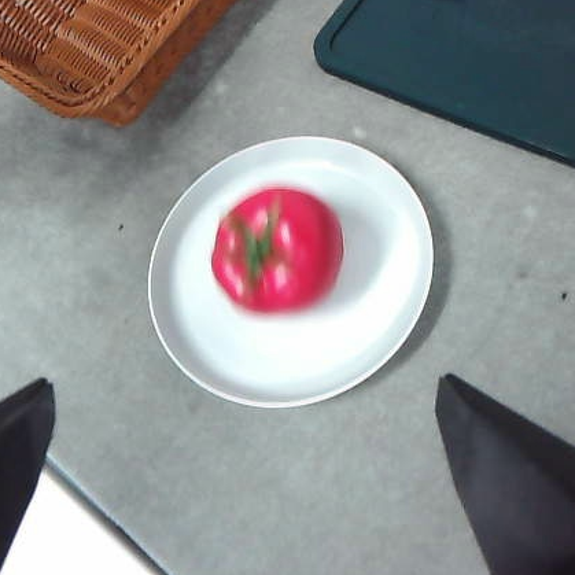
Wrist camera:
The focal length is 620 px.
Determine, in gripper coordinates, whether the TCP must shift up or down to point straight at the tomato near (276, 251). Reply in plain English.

Go down.

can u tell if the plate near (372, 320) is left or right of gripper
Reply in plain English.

For the plate near (372, 320), it's right.

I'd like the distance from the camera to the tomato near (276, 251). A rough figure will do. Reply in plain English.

Roughly 35 cm from the viewpoint.

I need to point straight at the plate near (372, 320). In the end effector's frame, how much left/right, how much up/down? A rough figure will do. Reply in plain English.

Go 8 cm right and 10 cm down.

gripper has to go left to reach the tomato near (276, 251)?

no

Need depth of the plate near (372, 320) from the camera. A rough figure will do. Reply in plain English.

It's about 37 cm away.

